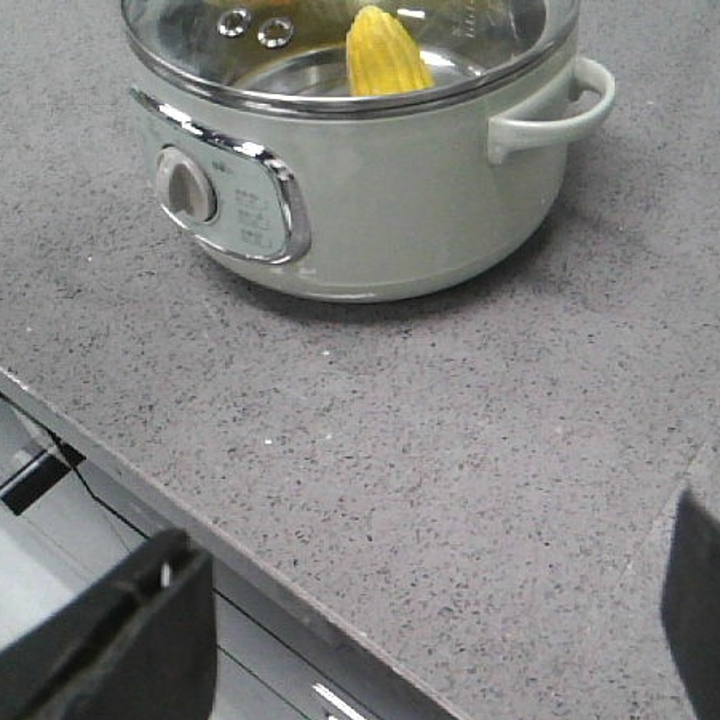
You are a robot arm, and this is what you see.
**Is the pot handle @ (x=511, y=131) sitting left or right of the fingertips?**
Right

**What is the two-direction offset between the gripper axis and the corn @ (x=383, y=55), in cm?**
Left by 2.6 centimeters / up by 7.8 centimeters

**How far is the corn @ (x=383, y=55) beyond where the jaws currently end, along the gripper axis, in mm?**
Around 385 millimeters

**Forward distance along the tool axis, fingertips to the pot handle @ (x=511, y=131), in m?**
Around 0.276 meters

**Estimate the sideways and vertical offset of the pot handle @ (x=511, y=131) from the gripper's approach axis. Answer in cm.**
Right by 3.7 centimeters / up by 4.4 centimeters

